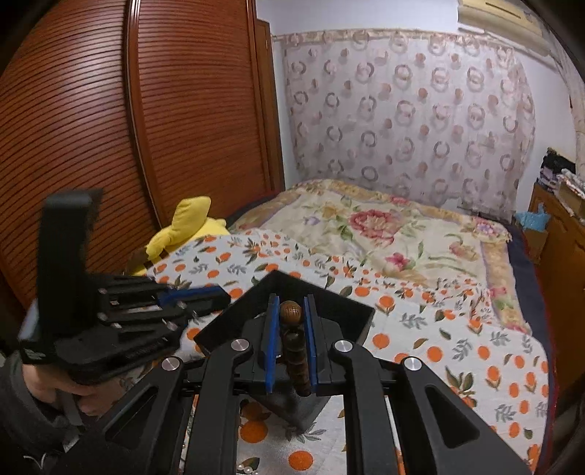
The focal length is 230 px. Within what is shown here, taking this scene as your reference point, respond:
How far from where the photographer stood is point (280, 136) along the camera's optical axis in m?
2.024

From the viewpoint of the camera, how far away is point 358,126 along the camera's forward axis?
1703 millimetres

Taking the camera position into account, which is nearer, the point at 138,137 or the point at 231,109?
the point at 138,137

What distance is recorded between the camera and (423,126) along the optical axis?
1.406 m

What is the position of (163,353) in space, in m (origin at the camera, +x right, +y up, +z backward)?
(-0.077, -0.065, -0.109)

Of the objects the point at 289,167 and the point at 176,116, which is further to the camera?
the point at 289,167

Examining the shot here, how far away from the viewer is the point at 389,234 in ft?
3.044

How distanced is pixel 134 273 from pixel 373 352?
1.939 ft

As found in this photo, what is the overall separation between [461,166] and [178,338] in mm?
2069

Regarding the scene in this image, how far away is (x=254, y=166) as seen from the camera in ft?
3.929

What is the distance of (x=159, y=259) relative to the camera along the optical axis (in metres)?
0.555

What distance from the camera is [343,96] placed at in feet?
5.286

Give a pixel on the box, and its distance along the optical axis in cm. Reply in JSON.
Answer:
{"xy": [347, 311], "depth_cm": 21.9}

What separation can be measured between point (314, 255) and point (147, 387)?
25.47 inches

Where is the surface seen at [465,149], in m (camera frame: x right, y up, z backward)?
(1.408, 0.789, -1.286)

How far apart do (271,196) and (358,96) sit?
4.046ft

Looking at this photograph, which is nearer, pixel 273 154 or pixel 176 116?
pixel 176 116

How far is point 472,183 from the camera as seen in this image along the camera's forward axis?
1378 mm
